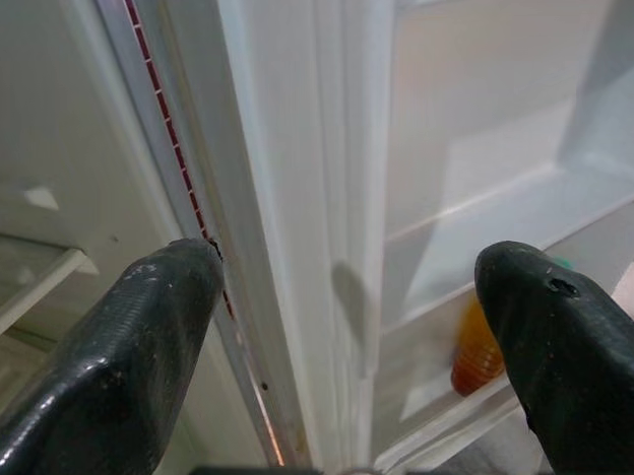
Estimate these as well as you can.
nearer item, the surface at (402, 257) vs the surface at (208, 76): The surface at (208, 76)
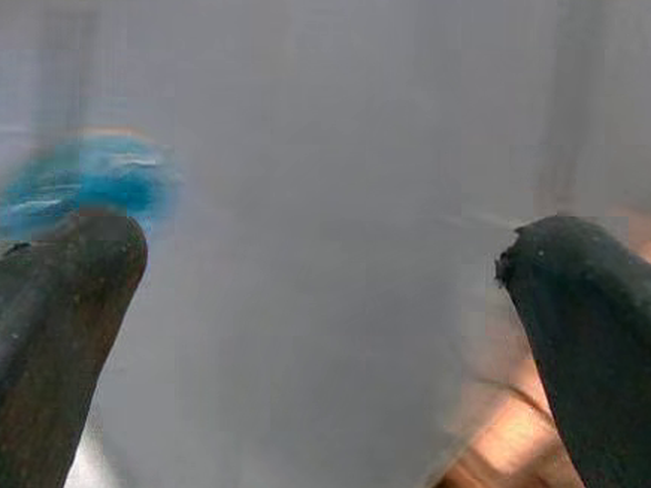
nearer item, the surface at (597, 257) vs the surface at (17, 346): The surface at (17, 346)
